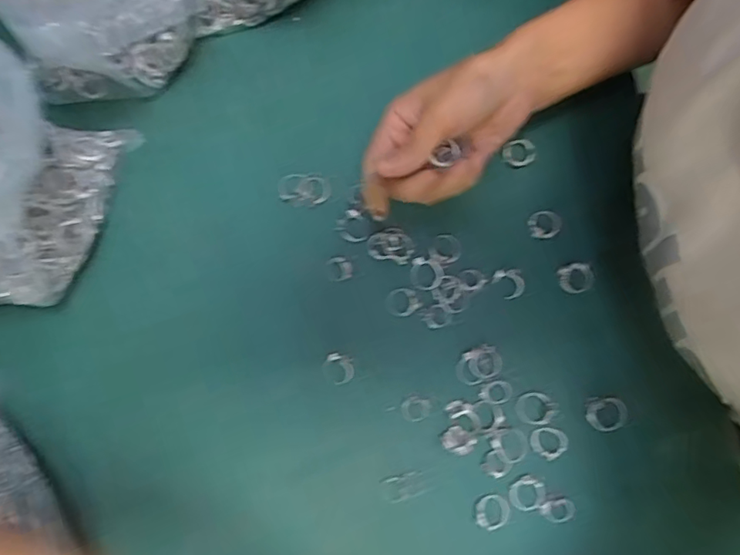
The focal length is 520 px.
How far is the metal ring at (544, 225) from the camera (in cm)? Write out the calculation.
Endpoints: (527, 225), (562, 225)
Actual size ≈ 2.7 cm
Size in the image = 562 − 527 = 35 px
Depth = focal length × actual size / size in the image = 520 × 2.7 / 35 = 40.1 cm
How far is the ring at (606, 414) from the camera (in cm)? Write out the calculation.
Endpoints: (584, 415), (628, 415)
Actual size ≈ 3.0 cm
Size in the image = 628 − 584 = 44 px
Depth = focal length × actual size / size in the image = 520 × 3.0 / 44 = 35.5 cm
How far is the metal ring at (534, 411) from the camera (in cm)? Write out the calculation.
Endpoints: (514, 410), (558, 410)
Actual size ≈ 3.1 cm
Size in the image = 558 − 514 = 44 px
Depth = focal length × actual size / size in the image = 520 × 3.1 / 44 = 36.6 cm
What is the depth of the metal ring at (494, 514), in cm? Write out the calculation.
Endpoints: (492, 493), (492, 531)
Actual size ≈ 2.6 cm
Size in the image = 531 − 493 = 38 px
Depth = focal length × actual size / size in the image = 520 × 2.6 / 38 = 35.6 cm
